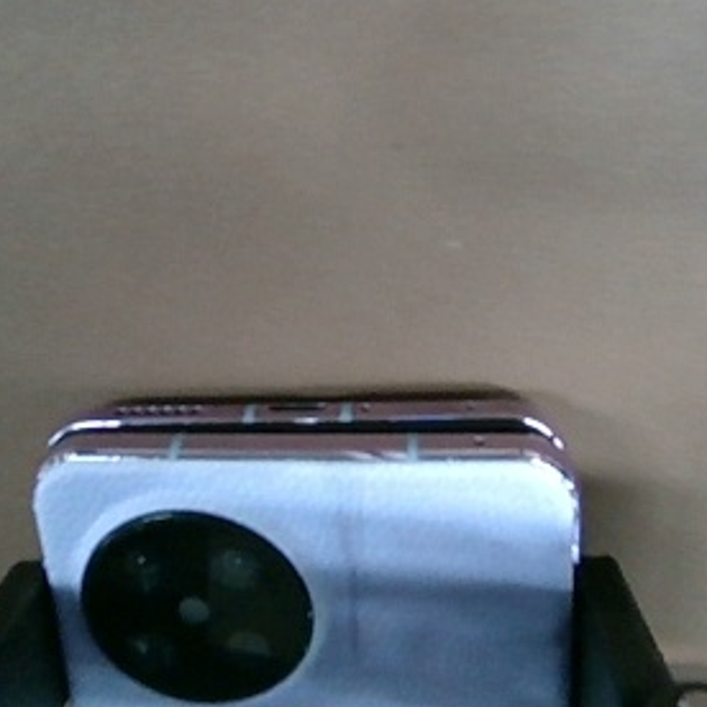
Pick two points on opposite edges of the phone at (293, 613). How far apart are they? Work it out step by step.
Actual span ~ 7.0 cm
Edges: (57, 613), (569, 613)
Span in pixels = 569 - 57 = 512 px
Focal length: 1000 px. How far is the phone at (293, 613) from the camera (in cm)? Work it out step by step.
Distance from the camera = focal length * actual span / span in pixels = 1000 * 7.0 / 512 = 13.7 cm
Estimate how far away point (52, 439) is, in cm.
14.9
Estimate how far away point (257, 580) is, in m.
0.13
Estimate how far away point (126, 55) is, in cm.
12.9
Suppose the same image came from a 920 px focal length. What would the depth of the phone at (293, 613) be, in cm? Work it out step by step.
Distance from the camera = focal length * actual span / span in pixels = 920 * 7.0 / 512 = 12.6 cm
